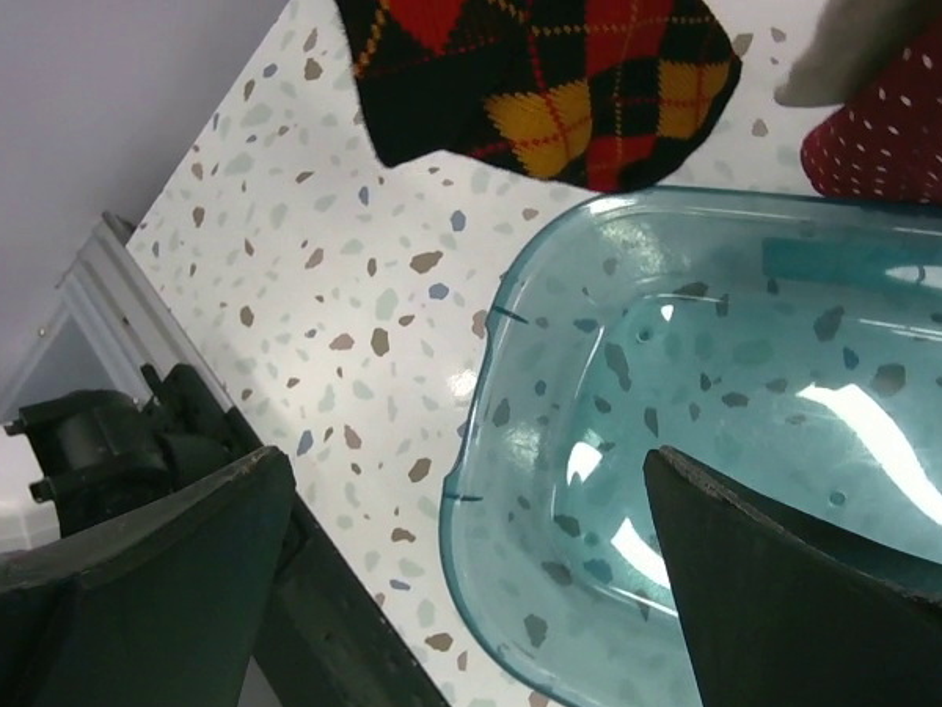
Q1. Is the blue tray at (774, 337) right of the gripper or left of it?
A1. right

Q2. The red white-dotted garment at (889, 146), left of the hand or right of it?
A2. right

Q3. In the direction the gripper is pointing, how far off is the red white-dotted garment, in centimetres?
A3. roughly 10.3 cm

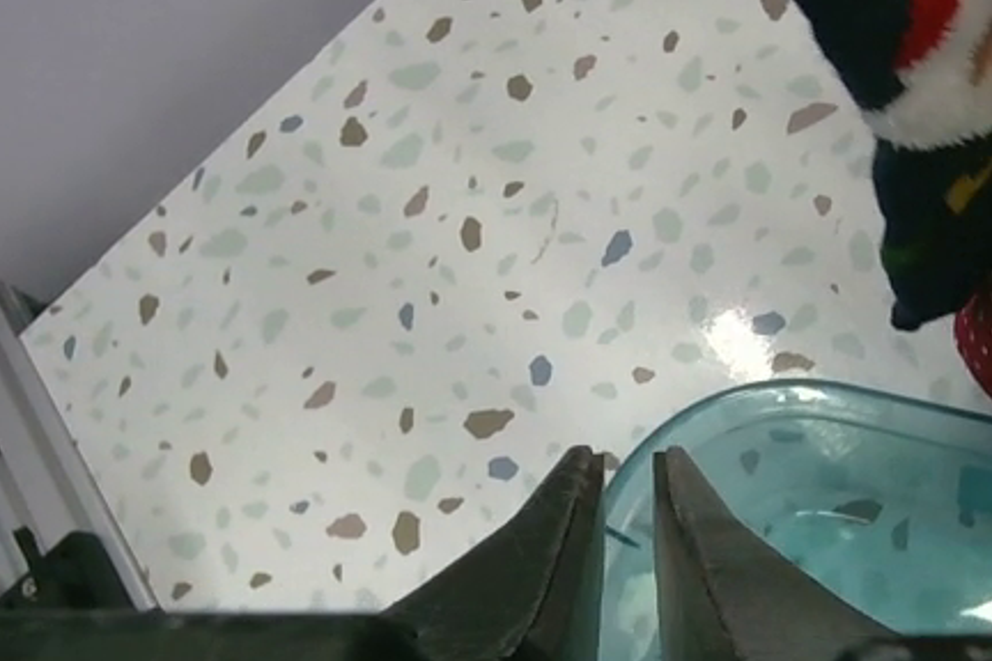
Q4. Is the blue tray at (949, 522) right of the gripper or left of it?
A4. right

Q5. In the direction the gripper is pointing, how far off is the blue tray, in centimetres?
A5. roughly 10.5 cm

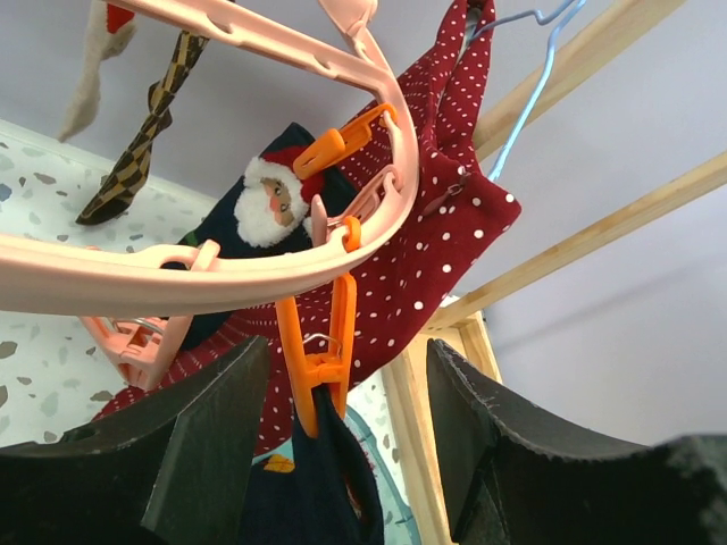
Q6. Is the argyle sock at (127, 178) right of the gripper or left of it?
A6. left

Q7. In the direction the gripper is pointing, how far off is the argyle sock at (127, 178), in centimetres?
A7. roughly 29.0 cm

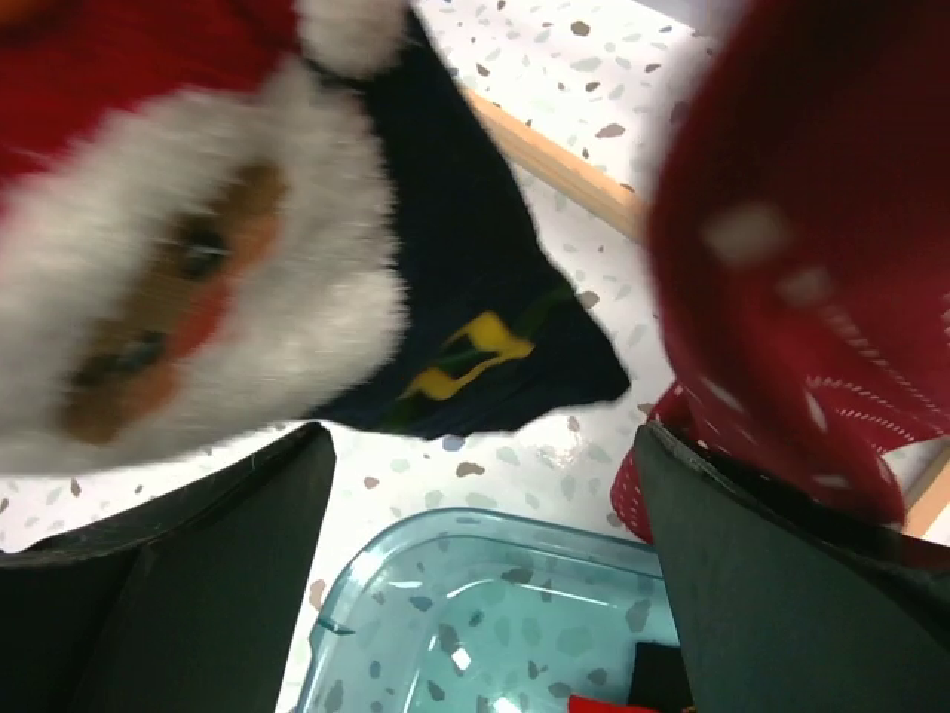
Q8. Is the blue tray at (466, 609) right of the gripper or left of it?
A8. left

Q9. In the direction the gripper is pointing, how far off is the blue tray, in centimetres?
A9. roughly 3.4 cm

